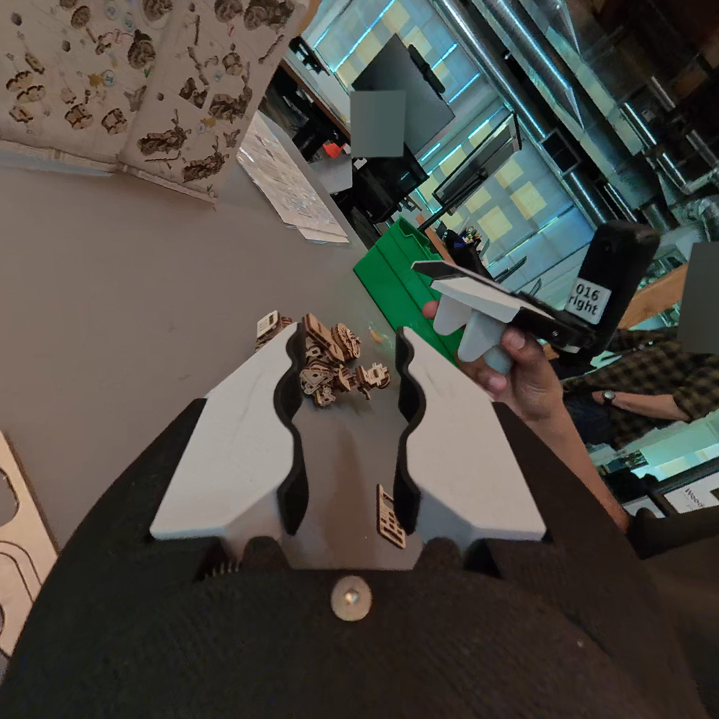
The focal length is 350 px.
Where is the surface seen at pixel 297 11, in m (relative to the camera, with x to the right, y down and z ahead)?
(-0.044, -0.250, 0.251)

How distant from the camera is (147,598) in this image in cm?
5.3

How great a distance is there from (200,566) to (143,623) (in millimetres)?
11

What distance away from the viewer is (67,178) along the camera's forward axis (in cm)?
19.2

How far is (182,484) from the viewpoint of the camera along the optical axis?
0.070 metres

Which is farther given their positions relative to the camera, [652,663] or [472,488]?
[472,488]

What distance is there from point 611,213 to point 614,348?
14.008 ft

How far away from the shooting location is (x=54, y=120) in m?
0.174

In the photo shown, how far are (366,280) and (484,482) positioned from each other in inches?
18.69

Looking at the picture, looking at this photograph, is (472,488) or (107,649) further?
(472,488)

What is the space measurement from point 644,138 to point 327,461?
195.58 inches

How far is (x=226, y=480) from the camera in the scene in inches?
2.81

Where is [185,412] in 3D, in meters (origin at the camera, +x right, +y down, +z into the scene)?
(-0.045, 0.014, 0.089)

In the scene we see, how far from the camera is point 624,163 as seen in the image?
4.132 meters

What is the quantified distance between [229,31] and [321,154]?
16.119 feet

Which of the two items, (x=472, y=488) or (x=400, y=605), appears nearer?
(x=400, y=605)

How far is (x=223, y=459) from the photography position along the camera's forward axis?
0.076 m

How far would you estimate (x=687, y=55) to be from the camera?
3066 millimetres

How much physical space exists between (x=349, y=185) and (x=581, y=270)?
9.781ft

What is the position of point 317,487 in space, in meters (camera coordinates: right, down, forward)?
(-0.026, 0.078, 0.210)

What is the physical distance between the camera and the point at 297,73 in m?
1.948
